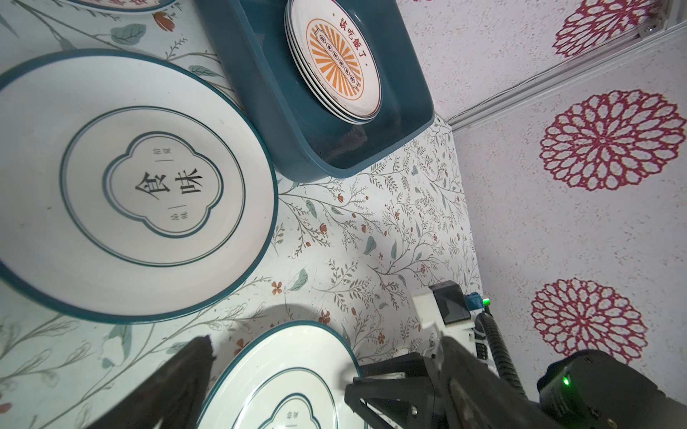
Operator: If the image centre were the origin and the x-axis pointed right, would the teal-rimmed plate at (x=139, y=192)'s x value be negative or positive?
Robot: negative
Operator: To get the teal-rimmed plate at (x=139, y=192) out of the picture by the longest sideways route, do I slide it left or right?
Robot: right
